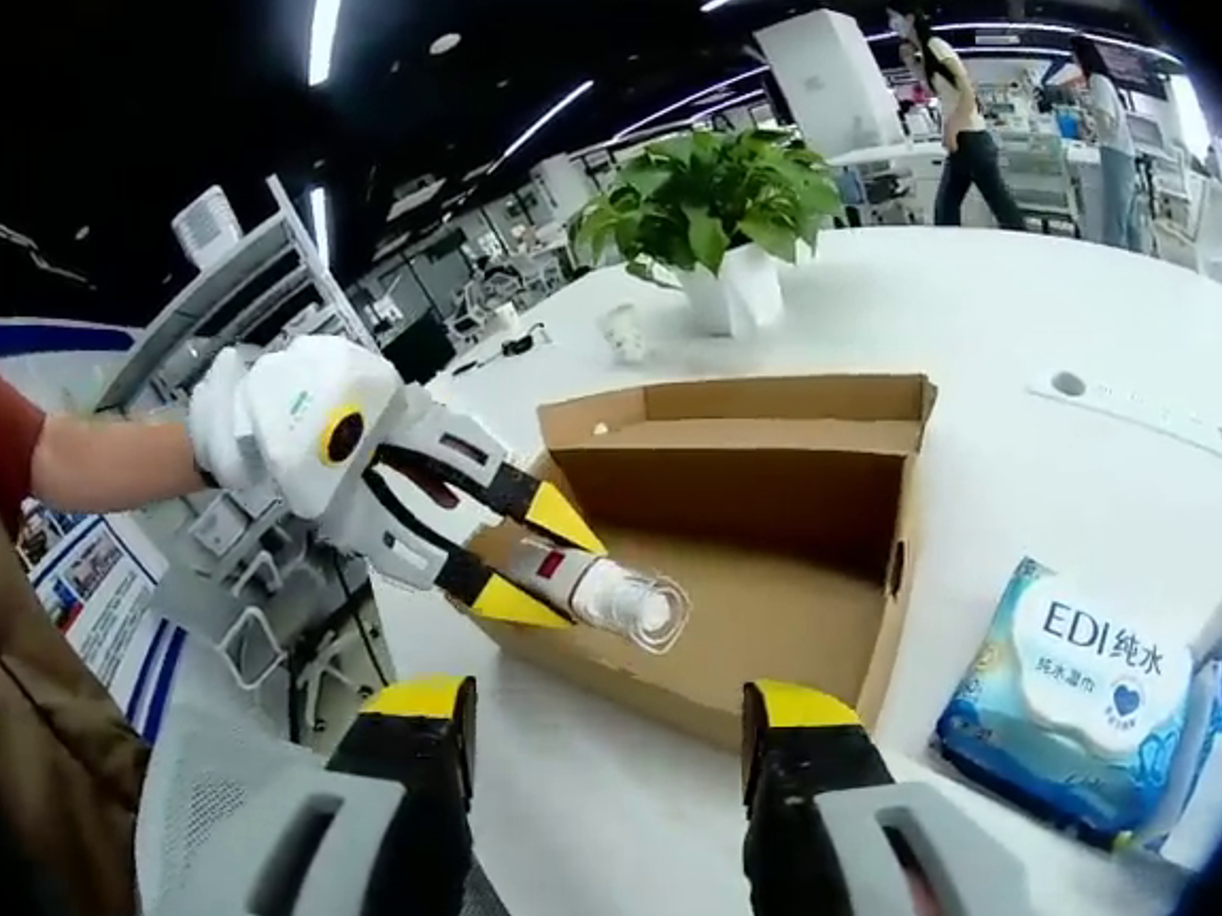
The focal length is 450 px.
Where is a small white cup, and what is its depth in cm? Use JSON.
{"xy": [619, 326], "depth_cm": 67.2}
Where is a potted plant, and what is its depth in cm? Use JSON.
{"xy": [708, 205], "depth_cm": 47.8}
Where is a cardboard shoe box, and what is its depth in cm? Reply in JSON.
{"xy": [751, 489], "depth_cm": 28.8}
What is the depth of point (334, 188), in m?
2.858
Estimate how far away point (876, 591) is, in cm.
23.5
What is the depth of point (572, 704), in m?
0.279
